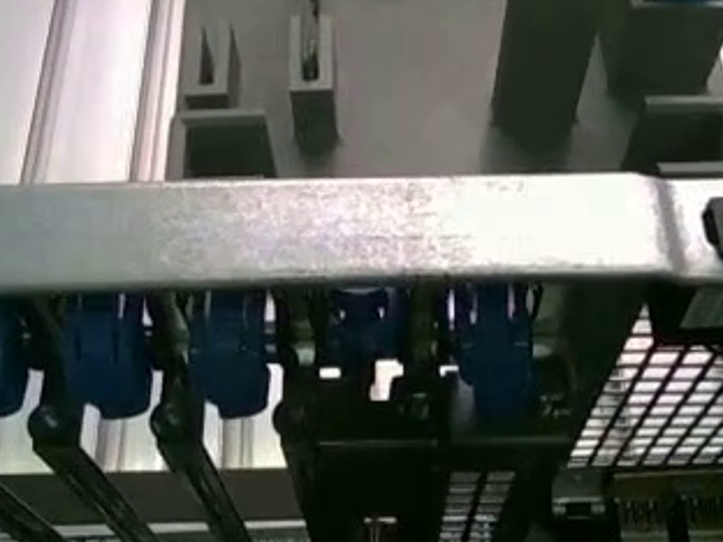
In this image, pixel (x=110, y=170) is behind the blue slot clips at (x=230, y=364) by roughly 0.20 meters.
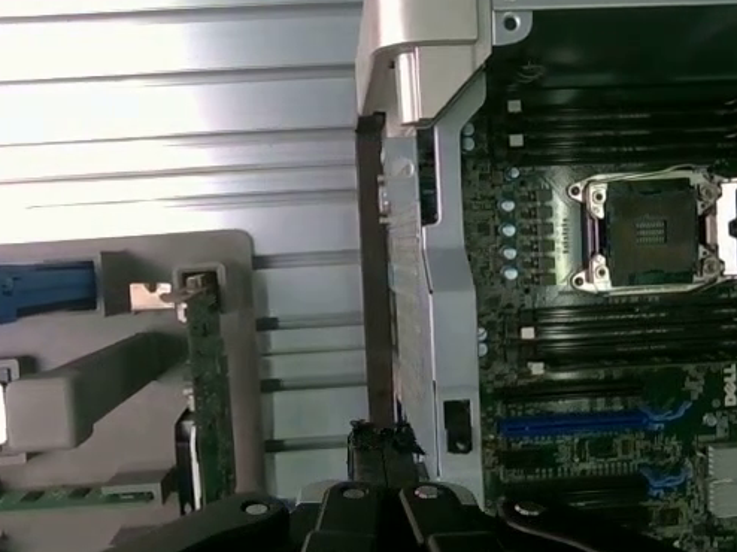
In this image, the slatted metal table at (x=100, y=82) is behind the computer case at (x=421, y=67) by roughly 0.15 meters.
